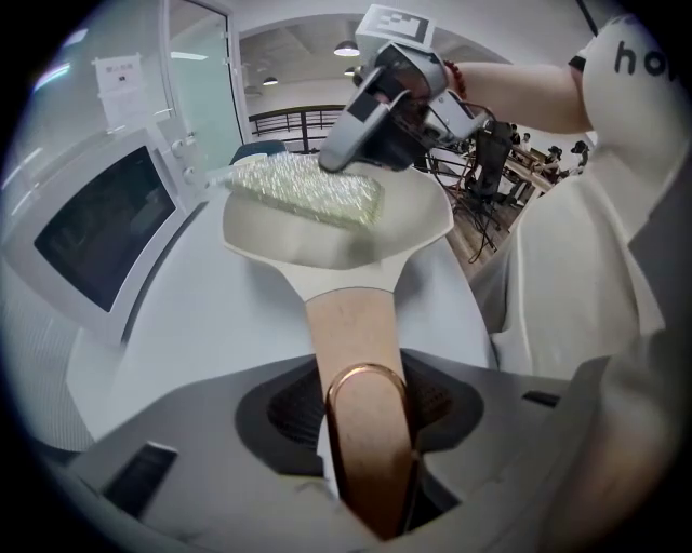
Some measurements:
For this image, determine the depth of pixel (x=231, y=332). about 16.8 cm
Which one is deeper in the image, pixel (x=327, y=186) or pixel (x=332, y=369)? pixel (x=327, y=186)
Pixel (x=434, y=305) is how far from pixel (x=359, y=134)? about 21.1 cm
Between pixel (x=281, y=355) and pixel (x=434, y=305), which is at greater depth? pixel (x=434, y=305)
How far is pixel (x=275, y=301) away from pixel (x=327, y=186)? about 15.3 cm
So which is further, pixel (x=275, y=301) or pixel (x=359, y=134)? pixel (x=275, y=301)
